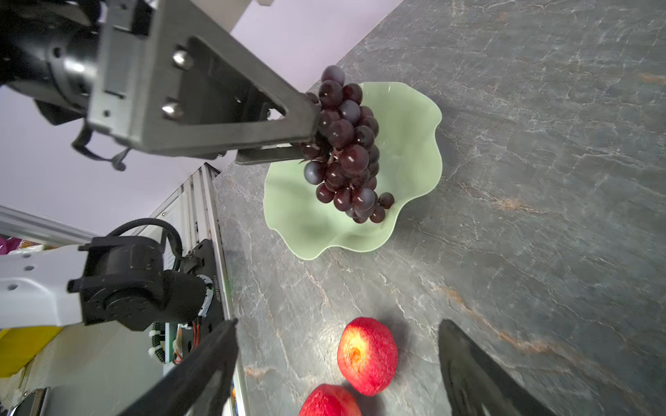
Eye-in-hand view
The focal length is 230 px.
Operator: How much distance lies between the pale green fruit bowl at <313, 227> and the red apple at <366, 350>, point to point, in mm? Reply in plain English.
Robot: In the real scene, the pale green fruit bowl at <313, 227> and the red apple at <366, 350> are separated by 146 mm, point to point.
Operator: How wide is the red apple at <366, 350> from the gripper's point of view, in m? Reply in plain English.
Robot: The real-world width of the red apple at <366, 350> is close to 0.049 m.
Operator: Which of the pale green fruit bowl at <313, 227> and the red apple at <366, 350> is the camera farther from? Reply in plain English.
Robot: From the camera's viewpoint, the farther of the pale green fruit bowl at <313, 227> and the red apple at <366, 350> is the pale green fruit bowl.
